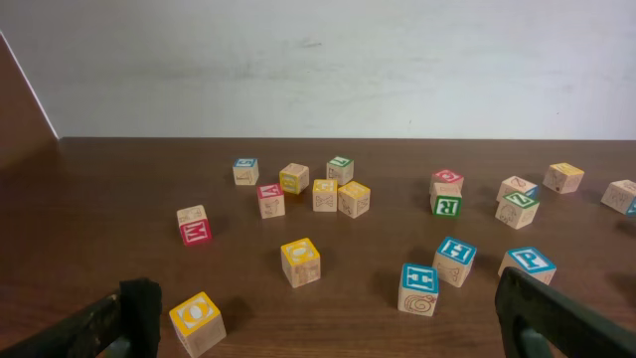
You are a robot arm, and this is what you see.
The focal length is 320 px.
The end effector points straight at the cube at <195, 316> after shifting 10 cm to the left and 14 cm down.
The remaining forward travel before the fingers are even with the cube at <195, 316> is 11 cm.
